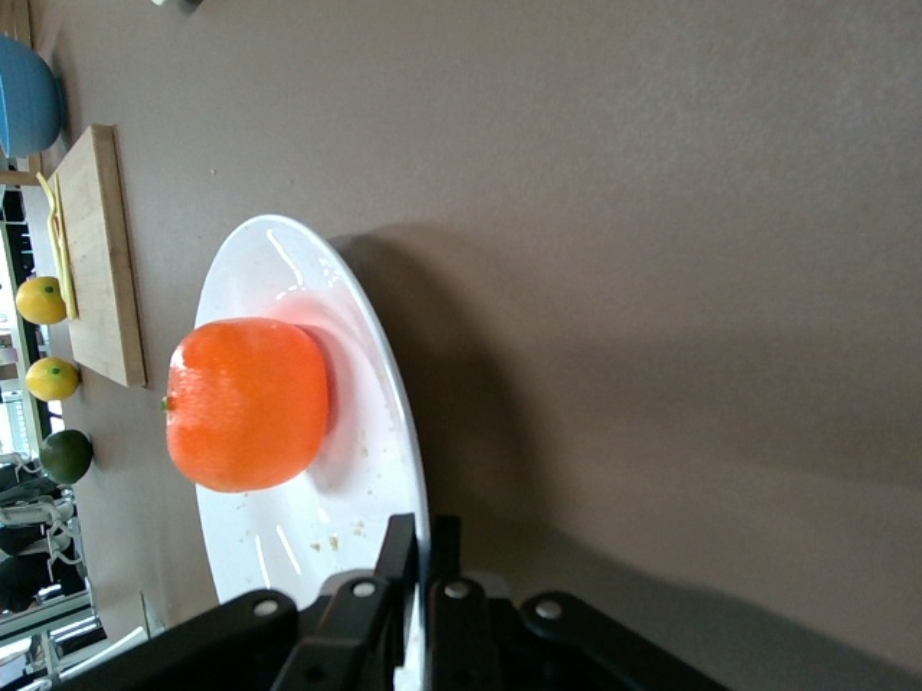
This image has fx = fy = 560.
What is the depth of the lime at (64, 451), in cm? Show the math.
Actual size ≈ 7.8 cm
Edges: (52, 433), (82, 477)
Size in the image = sqrt((82 - 52)^2 + (477 - 433)^2) = 53 px
Distance from the camera = focal length * actual size / size in the image = 560 * 7.8 / 53 = 82.4 cm
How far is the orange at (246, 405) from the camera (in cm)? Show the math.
Actual size ≈ 6.5 cm
Edges: (246, 318), (246, 490)
Size in the image = 490 - 318 = 172 px
Distance from the camera = focal length * actual size / size in the image = 560 * 6.5 / 172 = 21.2 cm
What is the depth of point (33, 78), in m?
0.605
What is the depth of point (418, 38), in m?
0.179
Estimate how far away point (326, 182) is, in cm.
23.2
